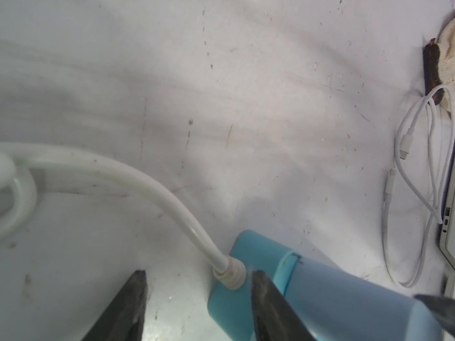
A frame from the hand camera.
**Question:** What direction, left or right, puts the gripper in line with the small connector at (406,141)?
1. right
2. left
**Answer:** 1.

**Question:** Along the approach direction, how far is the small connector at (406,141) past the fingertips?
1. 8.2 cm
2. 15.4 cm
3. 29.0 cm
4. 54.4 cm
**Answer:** 2.

